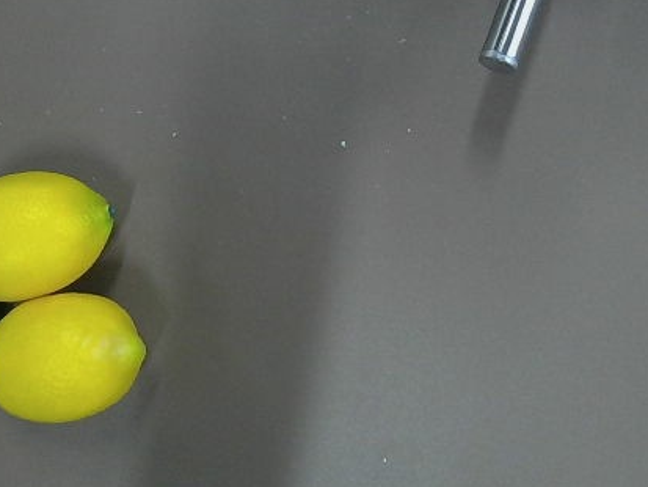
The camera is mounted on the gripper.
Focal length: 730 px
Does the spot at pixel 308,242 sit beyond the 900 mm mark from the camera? no
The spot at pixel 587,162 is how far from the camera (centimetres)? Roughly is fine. 38 cm
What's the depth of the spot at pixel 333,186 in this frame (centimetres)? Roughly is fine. 40 cm
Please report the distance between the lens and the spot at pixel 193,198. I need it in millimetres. 416 mm
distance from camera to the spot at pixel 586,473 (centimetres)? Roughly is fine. 39 cm
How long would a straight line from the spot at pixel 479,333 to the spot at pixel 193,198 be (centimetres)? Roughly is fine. 18 cm
